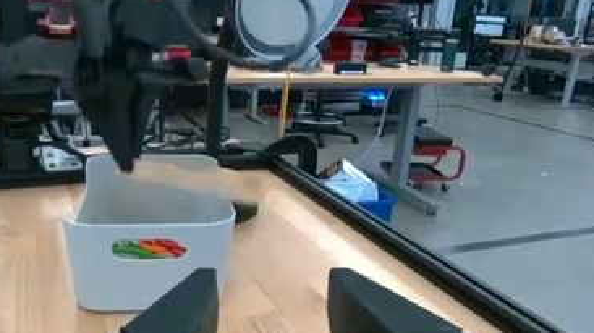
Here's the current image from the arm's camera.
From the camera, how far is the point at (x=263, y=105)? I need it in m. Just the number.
4.1

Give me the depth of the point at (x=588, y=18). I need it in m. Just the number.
5.8

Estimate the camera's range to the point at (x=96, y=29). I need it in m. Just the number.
0.4

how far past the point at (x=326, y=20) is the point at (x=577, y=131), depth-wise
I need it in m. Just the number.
4.9

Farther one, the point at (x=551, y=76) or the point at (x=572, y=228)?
point at (x=551, y=76)

